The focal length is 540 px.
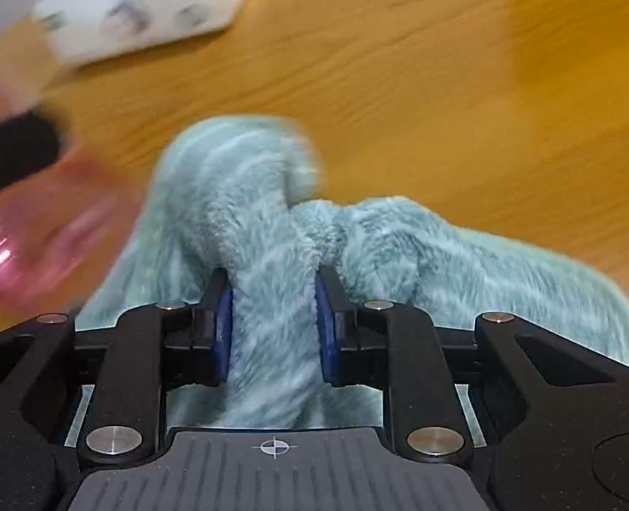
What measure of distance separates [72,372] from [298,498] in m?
0.050

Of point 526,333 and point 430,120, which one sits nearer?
point 526,333

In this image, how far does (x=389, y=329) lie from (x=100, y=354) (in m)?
0.049

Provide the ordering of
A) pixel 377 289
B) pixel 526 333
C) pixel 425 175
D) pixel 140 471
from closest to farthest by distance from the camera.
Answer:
pixel 140 471
pixel 526 333
pixel 377 289
pixel 425 175

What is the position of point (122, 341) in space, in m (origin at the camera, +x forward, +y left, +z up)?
(0.083, 0.030, -0.014)

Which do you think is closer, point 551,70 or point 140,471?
point 140,471

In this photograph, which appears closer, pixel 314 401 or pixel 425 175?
pixel 314 401

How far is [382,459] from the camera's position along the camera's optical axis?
0.060 metres

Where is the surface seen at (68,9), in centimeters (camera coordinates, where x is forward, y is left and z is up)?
(36.4, 19.3, 18.7)

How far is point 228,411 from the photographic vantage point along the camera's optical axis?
0.376ft

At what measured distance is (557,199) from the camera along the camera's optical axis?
7.44 inches

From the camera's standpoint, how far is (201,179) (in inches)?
5.37

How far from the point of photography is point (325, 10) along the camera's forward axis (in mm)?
337

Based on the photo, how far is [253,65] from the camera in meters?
0.318

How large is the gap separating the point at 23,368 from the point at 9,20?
1.801 m

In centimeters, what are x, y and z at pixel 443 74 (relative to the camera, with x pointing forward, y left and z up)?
(25.6, -6.6, 8.8)

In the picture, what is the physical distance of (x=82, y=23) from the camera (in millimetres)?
368

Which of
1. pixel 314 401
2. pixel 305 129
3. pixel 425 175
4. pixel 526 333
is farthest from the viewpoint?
pixel 305 129

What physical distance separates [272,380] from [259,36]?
0.935 feet

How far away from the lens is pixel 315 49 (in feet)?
1.013

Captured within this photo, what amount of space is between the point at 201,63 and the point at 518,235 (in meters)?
0.247

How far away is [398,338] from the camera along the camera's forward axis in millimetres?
89

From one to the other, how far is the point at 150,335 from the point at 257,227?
4.7 centimetres
